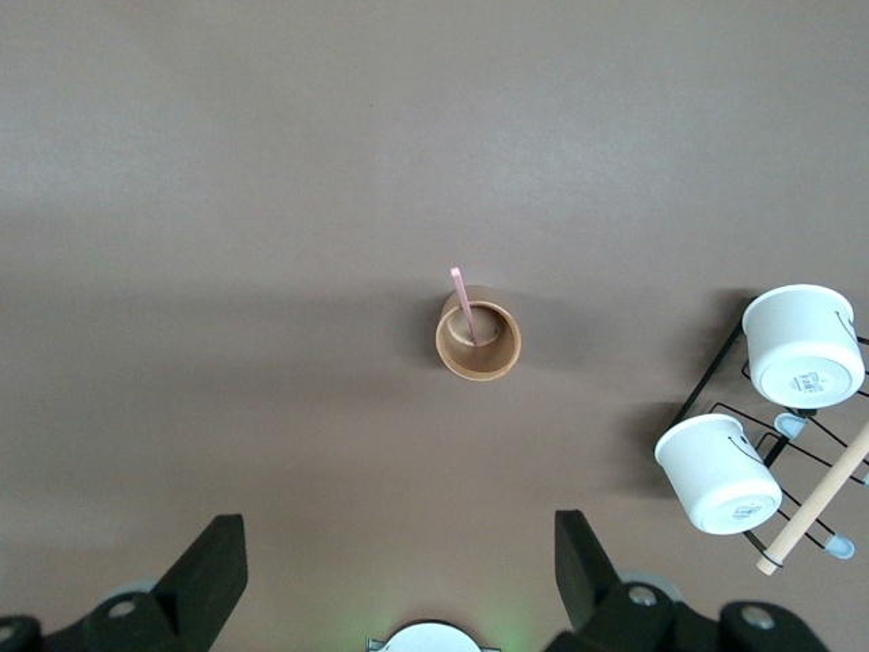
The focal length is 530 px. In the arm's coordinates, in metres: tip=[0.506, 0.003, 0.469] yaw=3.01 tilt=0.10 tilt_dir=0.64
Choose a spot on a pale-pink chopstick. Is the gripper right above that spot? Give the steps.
Pale-pink chopstick: at (463, 295)
Spot straight below the gripper: (451, 316)
Gap right in the picture: about 0.012 m
Gap up in the picture: about 0.023 m
Picture right, in the arm's axes = (cos(yaw), sin(yaw)) = (cos(3.01), sin(3.01)) = (-0.991, 0.131)
Picture up, in the arm's axes = (-sin(yaw), cos(yaw)) = (-0.131, -0.991)
Move = gap right * picture right + gap up * picture up = 0.012 * (-0.991, 0.131) + 0.023 * (-0.131, -0.991) = (-0.015, -0.021) m
New position = tip + move = (0.506, 0.003) + (-0.015, -0.021) = (0.491, -0.018) m
Distance to move = sqrt((-0.015)^2 + (-0.021)^2) = 0.026 m
Lined up (within 0.02 m)? 0.026 >= 0.02, so no
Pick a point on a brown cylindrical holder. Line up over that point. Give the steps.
Brown cylindrical holder: at (486, 360)
Spot straight below the gripper: (451, 316)
Gap right in the picture: about 0.037 m
Gap up in the picture: about -0.050 m
Picture right, in the arm's axes = (cos(yaw), sin(yaw)) = (cos(3.01), sin(3.01)) = (-0.991, 0.131)
Picture up, in the arm's axes = (-sin(yaw), cos(yaw)) = (-0.131, -0.991)
Move = gap right * picture right + gap up * picture up = 0.037 * (-0.991, 0.131) + (-0.050) * (-0.131, -0.991) = (-0.030, 0.054) m
New position = tip + move = (0.506, 0.003) + (-0.030, 0.054) = (0.476, 0.057) m
Distance to move = sqrt((-0.030)^2 + 0.054^2) = 0.062 m
Lined up already (within 0.02 m)? 0.062 >= 0.02, so no
